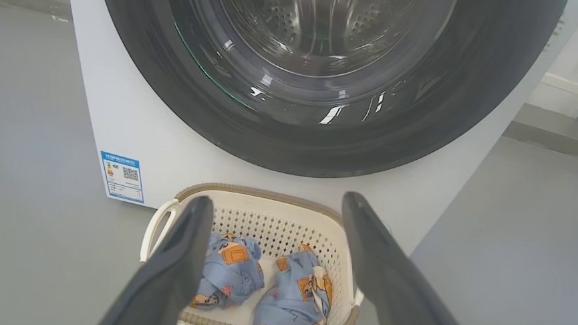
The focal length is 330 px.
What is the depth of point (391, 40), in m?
0.402
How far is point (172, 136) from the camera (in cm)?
49.5
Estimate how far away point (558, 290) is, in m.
0.659
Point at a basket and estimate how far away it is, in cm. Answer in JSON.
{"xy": [284, 221], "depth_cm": 55.6}
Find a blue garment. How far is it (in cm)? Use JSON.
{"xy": [231, 281], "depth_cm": 44.9}
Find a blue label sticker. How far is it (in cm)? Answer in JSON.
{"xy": [121, 170], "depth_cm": 55.3}
